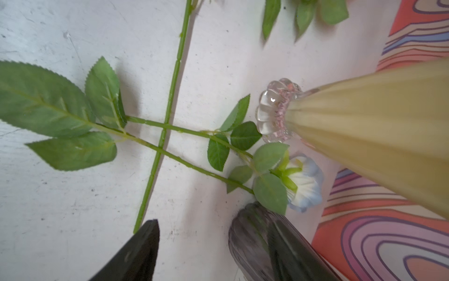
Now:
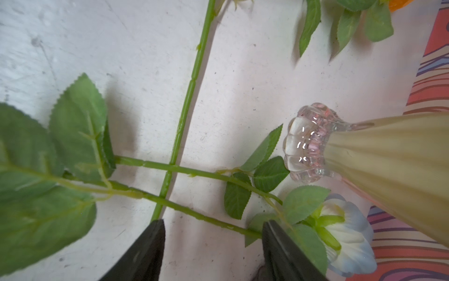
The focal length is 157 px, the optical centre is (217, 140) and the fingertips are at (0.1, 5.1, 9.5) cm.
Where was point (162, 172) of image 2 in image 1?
[159, 130]
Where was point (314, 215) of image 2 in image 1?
[281, 168]
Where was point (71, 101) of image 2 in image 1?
[95, 76]
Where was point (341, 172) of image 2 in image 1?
[295, 130]
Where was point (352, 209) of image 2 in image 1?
[310, 163]
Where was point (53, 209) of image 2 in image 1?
[91, 144]
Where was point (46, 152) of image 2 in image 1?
[85, 107]
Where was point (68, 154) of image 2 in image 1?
[98, 110]
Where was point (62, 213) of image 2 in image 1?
[97, 147]
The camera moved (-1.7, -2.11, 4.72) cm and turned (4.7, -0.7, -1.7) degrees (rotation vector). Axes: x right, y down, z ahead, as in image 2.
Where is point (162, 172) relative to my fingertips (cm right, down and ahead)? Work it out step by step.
Same point in image 1: (159, 130)
Lens distortion: small, but non-square pixels can throw off triangulation
Depth ≈ 12.8 cm
Right of the camera ≈ -4.5 cm
Down from the camera ≈ 2.4 cm
From the fingertips = (right, down, depth) - fingertips = (-4.5, 2.4, 12.8) - (0.1, 5.1, 9.5) = (-4.6, -2.7, 3.3) cm
Is that point where the fingertips would close? no
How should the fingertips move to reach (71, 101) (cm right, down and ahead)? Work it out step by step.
Same point in image 1: (95, 76)
Lens distortion: small
With the camera's turn undone = (95, 76) rotated by (-4.7, 0.7, 1.7) degrees = (103, 88)
Parallax in x = 103 - 71 = 32 px
Pixels from centre = 103 - 217 = -114 px
Depth = (focal length · move right - pixels from centre · move ahead) / parallax = (157 · (-1.7) - (-114) · 4.72) / 32 = (-266.9 - (-538.08)) / 32 = 271.18 / 32 = 8.5 cm
Right of the camera ≈ -7.9 cm
Down from the camera ≈ -1.9 cm
From the fingertips = (right, down, depth) - fingertips = (-7.9, -1.9, 8.5) - (0.1, 5.1, 9.5) = (-8.0, -7.0, -1.0) cm
Is that point where the fingertips would close? no
